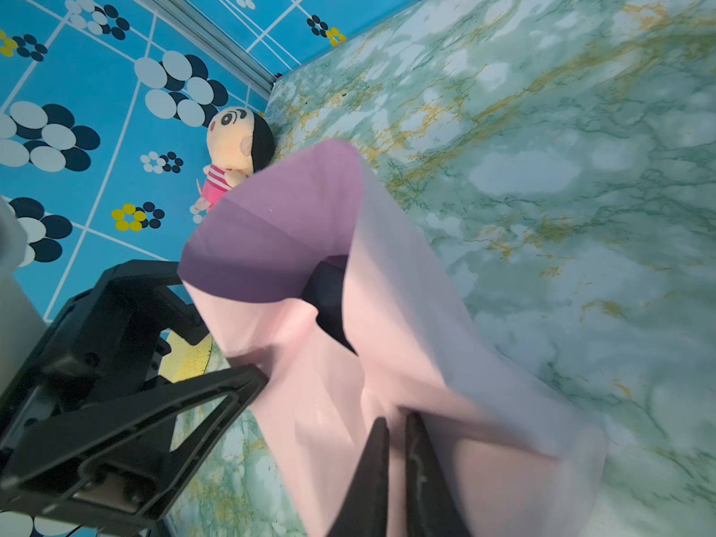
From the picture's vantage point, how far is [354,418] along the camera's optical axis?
0.349 feet

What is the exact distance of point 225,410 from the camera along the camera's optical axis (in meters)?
0.152

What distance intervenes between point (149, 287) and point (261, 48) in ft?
1.959

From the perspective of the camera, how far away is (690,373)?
137 mm

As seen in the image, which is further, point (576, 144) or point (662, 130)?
point (576, 144)

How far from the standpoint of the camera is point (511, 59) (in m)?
0.262

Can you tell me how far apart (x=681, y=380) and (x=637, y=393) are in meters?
0.021

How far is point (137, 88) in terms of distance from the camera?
582 mm

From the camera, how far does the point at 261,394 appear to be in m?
0.145

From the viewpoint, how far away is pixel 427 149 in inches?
11.88

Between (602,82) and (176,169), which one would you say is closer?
(602,82)

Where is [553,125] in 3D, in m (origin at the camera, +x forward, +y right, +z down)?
(0.219, 0.154, -0.105)

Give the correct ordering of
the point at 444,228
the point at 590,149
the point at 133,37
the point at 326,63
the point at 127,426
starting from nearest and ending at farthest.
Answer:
the point at 127,426
the point at 590,149
the point at 444,228
the point at 326,63
the point at 133,37

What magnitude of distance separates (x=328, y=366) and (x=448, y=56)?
0.343 meters

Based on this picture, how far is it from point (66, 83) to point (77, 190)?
158 mm

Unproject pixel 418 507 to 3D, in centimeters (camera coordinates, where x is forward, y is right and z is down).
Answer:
(6.2, 1.3, 4.6)

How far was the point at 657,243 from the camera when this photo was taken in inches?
6.23

